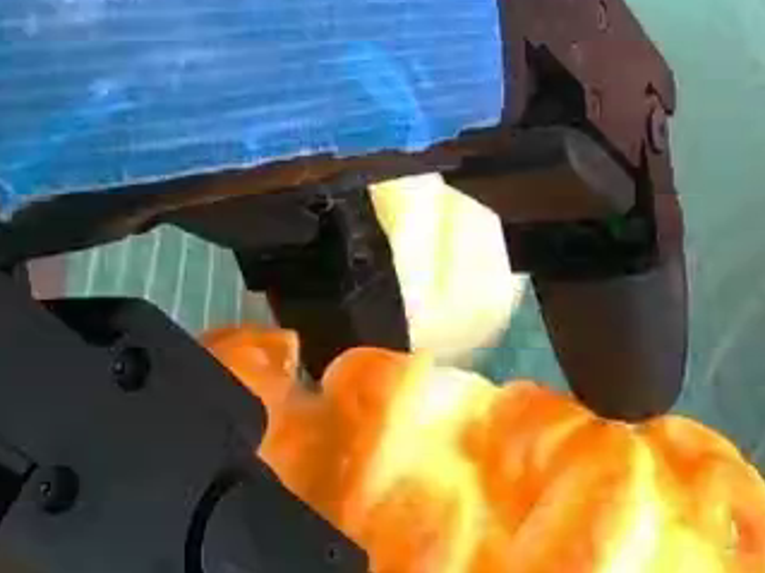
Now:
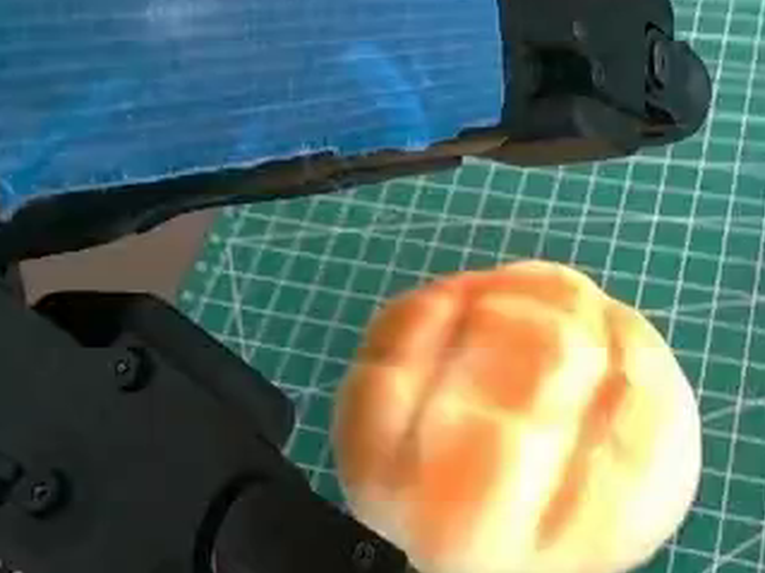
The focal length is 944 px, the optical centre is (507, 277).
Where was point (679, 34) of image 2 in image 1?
hidden
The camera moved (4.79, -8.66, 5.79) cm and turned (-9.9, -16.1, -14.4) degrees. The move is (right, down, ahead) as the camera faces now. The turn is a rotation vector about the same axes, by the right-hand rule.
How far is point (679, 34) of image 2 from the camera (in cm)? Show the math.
In image 1: hidden, so can't triangulate
Depth ≈ 28.5 cm
